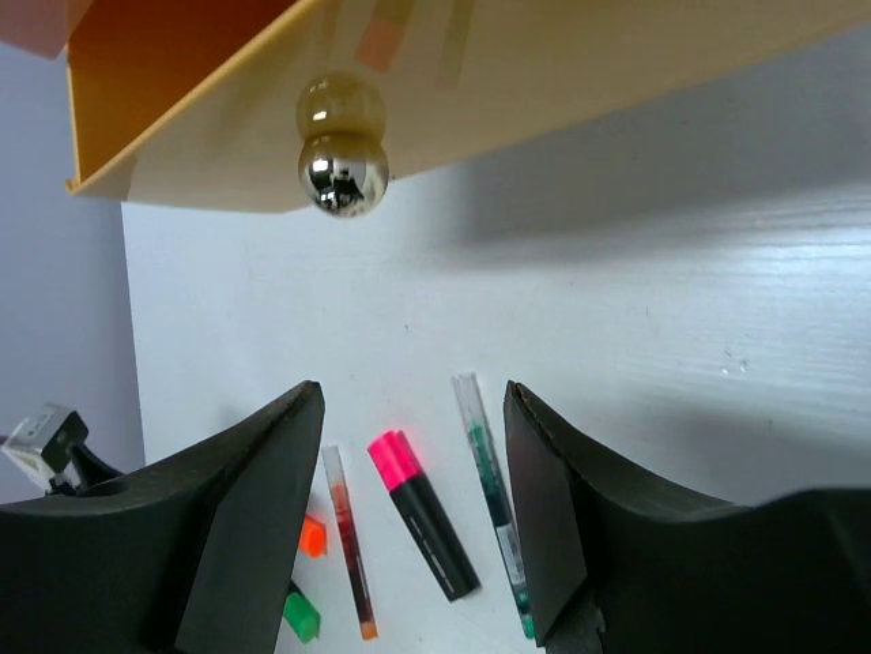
The gap from the gripper tips to the green pen at pixel (467, 391) is around 0.152 metres.
The left/right gap between the gripper fingers and the green cap at pixel (304, 619) measures 0.103 metres to the left.
The gripper's remaining advance to be level with the yellow drawer at pixel (470, 87) is 0.031 metres.
